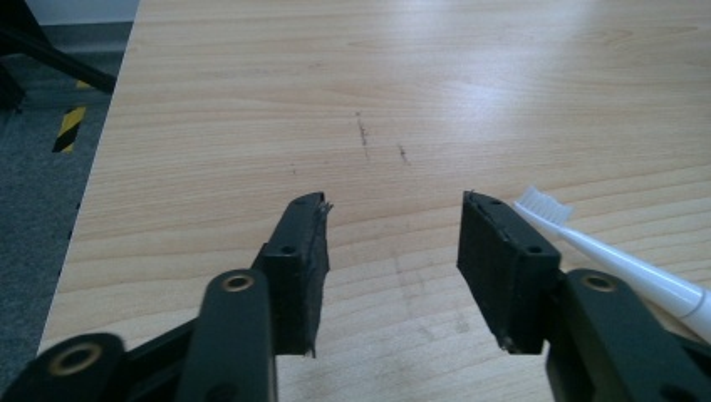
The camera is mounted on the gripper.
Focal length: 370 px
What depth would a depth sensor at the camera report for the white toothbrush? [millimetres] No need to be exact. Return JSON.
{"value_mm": 149}
